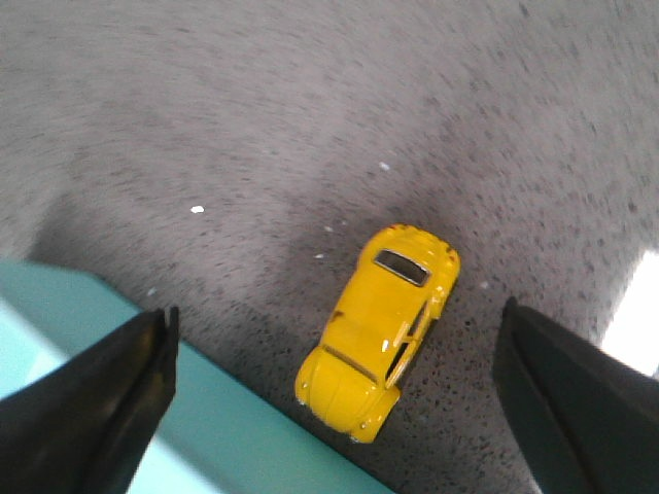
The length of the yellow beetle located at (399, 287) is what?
~10.4 cm
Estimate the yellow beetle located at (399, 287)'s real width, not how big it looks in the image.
~4.1 cm
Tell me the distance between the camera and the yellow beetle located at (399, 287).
~22.4 cm
